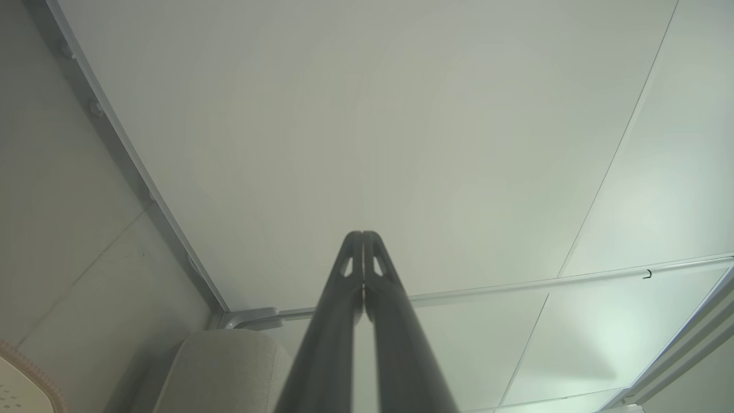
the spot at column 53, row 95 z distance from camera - 46 centimeters
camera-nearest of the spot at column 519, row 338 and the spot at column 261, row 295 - the spot at column 261, row 295
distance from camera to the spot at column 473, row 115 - 55 centimeters
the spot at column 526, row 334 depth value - 103 centimeters
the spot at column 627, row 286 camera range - 87 centimeters
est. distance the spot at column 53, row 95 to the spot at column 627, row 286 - 153 centimeters
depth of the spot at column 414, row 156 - 60 centimeters
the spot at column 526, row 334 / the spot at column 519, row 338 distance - 3 centimeters
